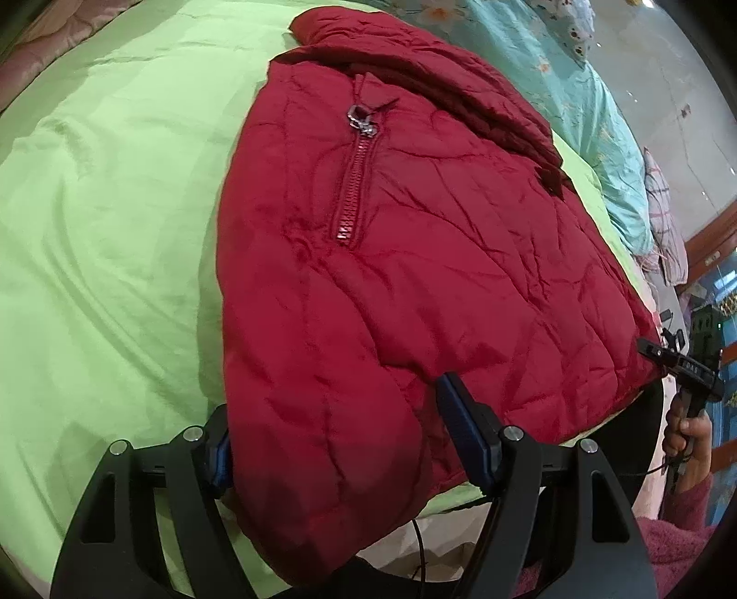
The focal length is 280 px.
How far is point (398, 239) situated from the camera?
0.513ft

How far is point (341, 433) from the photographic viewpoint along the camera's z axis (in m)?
0.094

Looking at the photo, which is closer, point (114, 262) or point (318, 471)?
point (318, 471)

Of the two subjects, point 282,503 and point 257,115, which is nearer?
point 282,503

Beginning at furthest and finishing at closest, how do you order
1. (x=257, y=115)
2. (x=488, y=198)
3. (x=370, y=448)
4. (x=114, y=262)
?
(x=488, y=198) → (x=257, y=115) → (x=114, y=262) → (x=370, y=448)

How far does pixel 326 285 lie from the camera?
12.6 cm

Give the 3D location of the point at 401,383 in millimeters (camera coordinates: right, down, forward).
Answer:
(20, 38, 126)

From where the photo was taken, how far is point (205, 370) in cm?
12.5

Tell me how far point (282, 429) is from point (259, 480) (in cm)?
2.0

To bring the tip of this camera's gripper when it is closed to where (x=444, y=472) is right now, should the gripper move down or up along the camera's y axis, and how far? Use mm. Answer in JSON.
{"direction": "down", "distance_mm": 52}

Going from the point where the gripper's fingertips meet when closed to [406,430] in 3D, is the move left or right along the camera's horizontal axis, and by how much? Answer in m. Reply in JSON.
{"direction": "right", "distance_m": 0.020}

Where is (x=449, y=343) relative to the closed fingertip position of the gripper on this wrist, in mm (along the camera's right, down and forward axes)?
(46, -14, 4)

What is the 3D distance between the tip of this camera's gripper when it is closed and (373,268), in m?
0.052

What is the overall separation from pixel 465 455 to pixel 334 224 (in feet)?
0.397

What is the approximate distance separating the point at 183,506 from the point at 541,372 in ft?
0.685

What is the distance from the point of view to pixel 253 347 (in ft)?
0.299

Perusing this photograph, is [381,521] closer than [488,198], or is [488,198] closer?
[381,521]

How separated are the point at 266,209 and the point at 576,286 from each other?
0.283 meters

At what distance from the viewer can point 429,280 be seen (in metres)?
0.145

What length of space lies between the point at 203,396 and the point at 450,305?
0.134 m

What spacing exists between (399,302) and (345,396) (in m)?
0.054

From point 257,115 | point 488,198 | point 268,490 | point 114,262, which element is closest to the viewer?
point 268,490

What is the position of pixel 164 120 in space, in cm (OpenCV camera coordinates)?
(-16.2, -15.1, 16.1)

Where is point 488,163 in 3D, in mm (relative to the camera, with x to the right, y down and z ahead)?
(135, -142, 249)

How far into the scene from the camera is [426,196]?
18.1cm

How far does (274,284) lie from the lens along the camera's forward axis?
0.352 ft

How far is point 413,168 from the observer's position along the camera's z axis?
0.188 m
